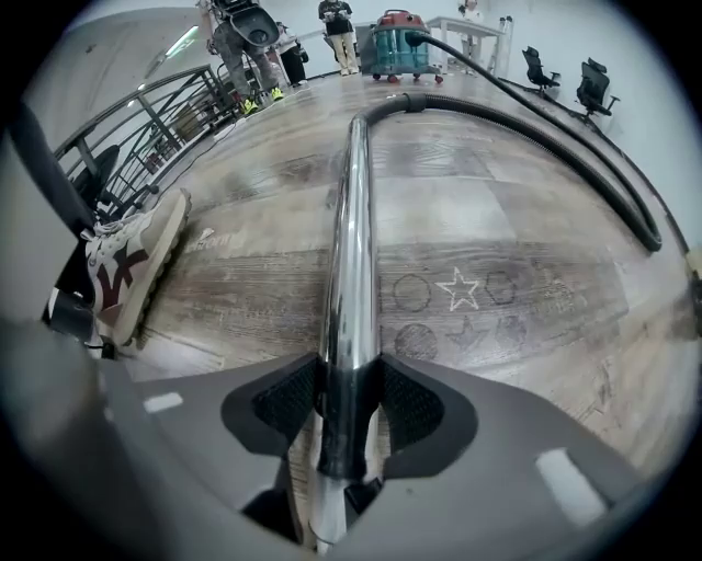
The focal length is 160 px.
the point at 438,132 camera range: 16 centimeters
